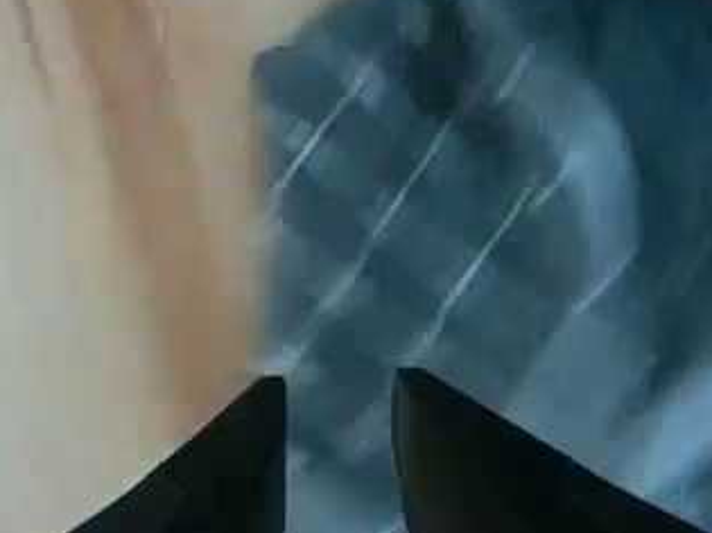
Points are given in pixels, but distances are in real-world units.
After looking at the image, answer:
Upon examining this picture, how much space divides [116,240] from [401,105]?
0.373 ft

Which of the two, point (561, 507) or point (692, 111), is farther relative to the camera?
point (692, 111)

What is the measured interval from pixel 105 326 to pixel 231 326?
0.146 feet

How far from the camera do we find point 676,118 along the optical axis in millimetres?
275

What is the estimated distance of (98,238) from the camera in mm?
254

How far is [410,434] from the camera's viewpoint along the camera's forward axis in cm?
9.5

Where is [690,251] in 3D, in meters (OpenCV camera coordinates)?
(0.116, -0.005, 0.266)

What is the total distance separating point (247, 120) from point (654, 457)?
18.2 cm

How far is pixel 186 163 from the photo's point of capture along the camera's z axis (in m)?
0.261

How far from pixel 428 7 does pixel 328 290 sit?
113 millimetres

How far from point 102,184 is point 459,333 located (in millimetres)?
137

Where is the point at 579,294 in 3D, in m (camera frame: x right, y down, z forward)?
(0.077, 0.010, 0.261)

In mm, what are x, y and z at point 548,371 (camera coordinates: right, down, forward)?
(65, 36, 256)

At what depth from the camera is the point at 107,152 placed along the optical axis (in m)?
0.260

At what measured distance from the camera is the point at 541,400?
0.833 ft

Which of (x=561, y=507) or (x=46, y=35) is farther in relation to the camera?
(x=46, y=35)

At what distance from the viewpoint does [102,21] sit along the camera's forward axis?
0.269 m

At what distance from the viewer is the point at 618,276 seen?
263 millimetres

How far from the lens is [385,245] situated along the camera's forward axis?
0.260m

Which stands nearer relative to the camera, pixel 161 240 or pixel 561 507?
pixel 561 507

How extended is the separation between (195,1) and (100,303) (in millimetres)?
119
